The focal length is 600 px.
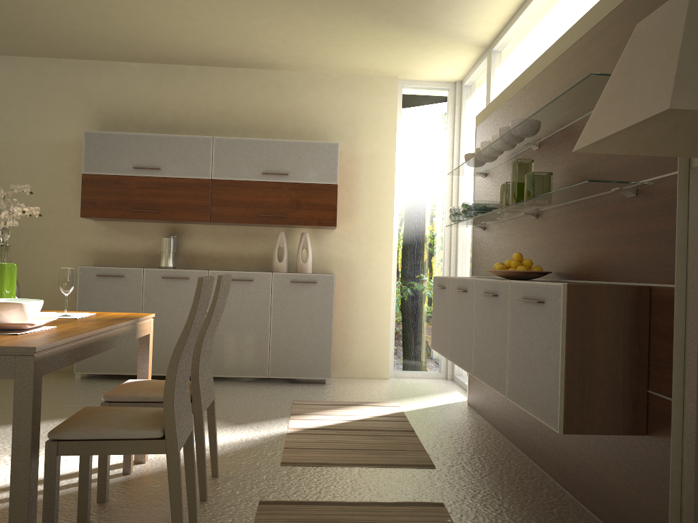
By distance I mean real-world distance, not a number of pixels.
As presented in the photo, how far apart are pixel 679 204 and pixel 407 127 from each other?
4153 millimetres

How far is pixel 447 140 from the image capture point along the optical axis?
6.12 meters

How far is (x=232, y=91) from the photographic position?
588 cm

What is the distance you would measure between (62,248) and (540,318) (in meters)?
4.82

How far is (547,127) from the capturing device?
3.12 metres

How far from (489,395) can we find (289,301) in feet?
6.78

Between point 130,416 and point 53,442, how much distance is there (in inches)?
10.8

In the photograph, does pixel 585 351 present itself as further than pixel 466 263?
No

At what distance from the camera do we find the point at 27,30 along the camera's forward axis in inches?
201

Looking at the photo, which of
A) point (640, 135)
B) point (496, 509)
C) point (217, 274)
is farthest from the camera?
point (217, 274)

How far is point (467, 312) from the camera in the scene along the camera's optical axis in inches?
144

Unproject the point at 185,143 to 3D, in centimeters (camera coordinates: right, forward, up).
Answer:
(-149, 551, 108)

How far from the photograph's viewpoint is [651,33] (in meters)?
1.59

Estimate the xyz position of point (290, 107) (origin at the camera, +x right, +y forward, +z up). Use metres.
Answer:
(-0.58, 5.91, 1.50)

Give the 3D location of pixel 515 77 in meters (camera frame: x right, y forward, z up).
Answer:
(1.23, 4.47, 1.36)

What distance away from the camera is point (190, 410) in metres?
2.46

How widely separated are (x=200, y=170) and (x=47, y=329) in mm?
3343

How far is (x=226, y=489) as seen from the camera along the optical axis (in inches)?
113

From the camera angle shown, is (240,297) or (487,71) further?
(240,297)

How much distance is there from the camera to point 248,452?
11.3 feet

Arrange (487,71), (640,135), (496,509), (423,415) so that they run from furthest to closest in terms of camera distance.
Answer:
(487,71) → (423,415) → (496,509) → (640,135)

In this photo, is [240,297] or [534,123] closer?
[534,123]

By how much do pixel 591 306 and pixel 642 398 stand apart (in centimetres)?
40
